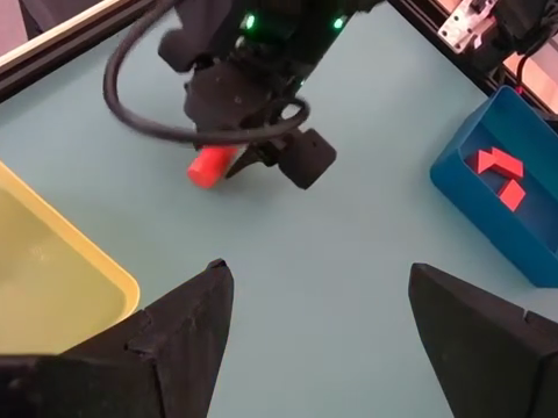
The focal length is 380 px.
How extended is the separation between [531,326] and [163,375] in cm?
6.5

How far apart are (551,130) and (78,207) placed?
2.056 ft

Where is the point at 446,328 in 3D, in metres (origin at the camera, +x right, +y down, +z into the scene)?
(0.038, 0.027, 0.084)

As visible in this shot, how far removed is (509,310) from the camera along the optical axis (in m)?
0.073

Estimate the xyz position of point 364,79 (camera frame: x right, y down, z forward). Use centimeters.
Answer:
(12.0, -18.2, 52.7)

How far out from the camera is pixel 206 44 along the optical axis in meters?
0.242

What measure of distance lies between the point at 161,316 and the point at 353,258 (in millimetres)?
378

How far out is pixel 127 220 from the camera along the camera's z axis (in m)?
0.365

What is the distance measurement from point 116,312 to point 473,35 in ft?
2.118

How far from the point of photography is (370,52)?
54.8 centimetres

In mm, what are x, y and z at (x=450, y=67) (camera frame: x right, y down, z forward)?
(276, -227, 597)

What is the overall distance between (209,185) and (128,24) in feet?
0.709

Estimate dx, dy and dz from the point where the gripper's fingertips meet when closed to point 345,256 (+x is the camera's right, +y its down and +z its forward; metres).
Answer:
(0.063, 0.034, 0.320)

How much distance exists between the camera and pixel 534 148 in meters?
0.563

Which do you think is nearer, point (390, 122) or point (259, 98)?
point (259, 98)

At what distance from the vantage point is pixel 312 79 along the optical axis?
0.496 m

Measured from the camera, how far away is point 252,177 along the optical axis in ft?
1.390

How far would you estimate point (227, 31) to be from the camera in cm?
23.5

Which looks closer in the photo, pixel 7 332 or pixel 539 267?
pixel 7 332

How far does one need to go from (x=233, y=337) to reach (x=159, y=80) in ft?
0.944

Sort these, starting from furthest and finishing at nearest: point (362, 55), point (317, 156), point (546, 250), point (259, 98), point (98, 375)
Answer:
point (362, 55), point (546, 250), point (317, 156), point (259, 98), point (98, 375)

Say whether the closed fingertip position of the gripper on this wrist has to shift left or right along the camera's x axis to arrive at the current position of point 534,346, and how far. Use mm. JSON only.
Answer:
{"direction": "right", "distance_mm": 29}

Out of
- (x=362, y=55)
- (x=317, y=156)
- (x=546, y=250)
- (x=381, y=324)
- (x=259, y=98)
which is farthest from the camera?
(x=362, y=55)

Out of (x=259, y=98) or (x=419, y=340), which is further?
(x=419, y=340)

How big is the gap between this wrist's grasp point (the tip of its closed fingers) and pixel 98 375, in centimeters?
7.3

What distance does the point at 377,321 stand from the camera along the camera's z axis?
16.40 inches

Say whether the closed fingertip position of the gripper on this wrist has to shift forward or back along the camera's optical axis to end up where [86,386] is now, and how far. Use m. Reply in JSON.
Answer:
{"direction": "back", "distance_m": 0.066}
